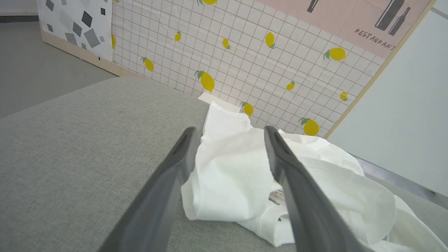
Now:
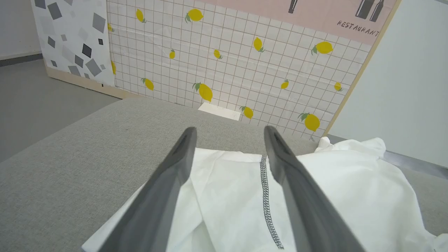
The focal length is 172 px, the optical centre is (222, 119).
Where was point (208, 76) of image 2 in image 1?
[213, 66]
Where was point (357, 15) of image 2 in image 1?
[376, 26]
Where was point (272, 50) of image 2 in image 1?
[284, 48]
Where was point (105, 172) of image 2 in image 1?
[90, 160]
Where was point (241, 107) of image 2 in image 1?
[242, 103]
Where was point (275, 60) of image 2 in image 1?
[285, 59]
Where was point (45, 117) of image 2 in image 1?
[34, 84]
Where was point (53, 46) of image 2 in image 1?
[51, 9]
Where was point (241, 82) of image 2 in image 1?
[246, 76]
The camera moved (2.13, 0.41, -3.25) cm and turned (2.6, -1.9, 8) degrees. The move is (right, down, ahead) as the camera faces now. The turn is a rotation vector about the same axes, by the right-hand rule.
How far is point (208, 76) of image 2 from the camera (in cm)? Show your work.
Match in image 1: (213, 66)
Lens distortion: small
Corrected for the turn = (213, 66) rotated by (-2.6, 1.9, -8) degrees = (212, 76)
Disparity in x = 212 − 208 = 4 px, too small to triangulate
Estimated depth ≈ 91.4 cm
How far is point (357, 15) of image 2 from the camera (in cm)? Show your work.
Match in image 1: (376, 26)
Lens distortion: too large to triangulate
Estimated depth ≈ 66.7 cm
